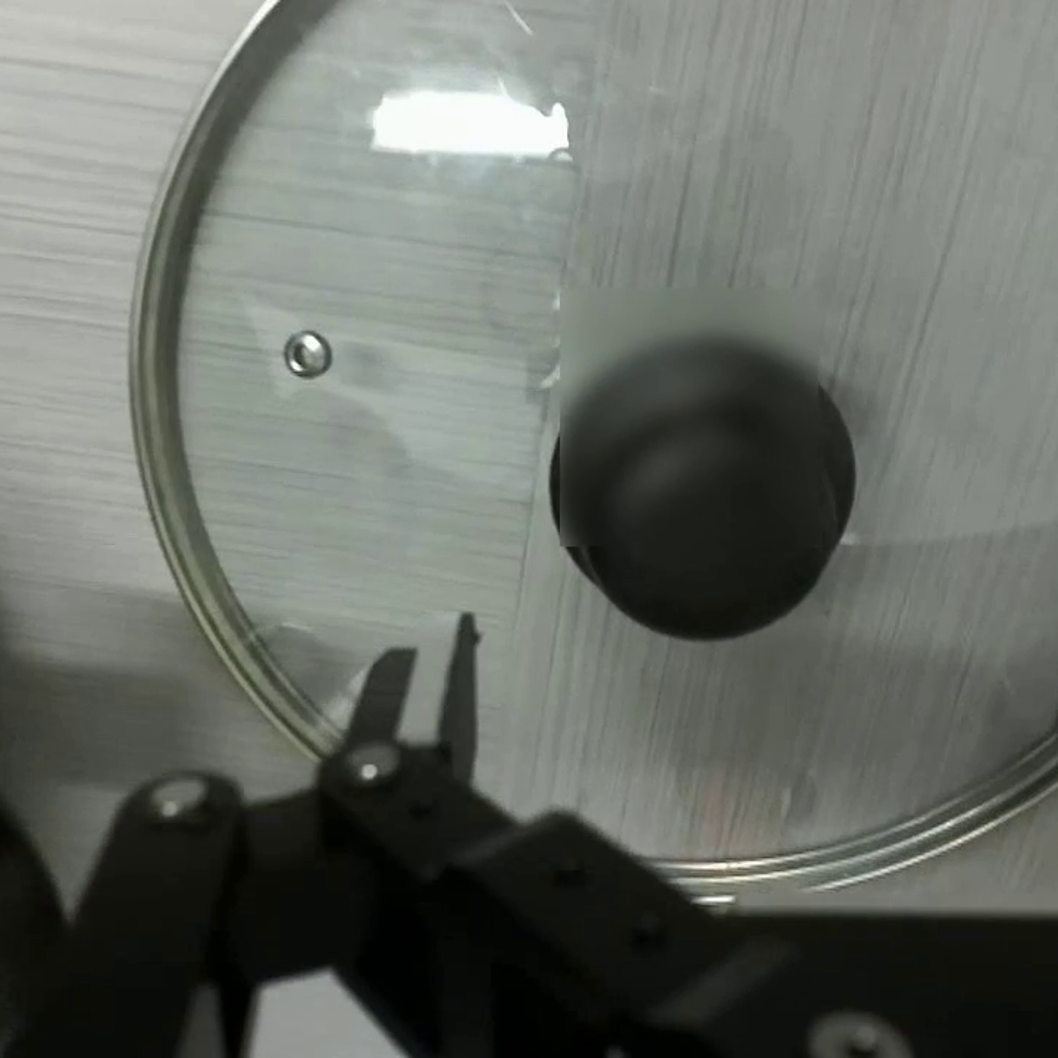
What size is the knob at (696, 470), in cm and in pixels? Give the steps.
True size ≈ 6.4 cm
Endpoints: (599, 373), (813, 587)
Size in the image = √((813 - 599)² + (587 - 373)²) = 303 px
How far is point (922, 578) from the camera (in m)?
0.262
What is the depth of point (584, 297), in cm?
23.7
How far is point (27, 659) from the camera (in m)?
0.285
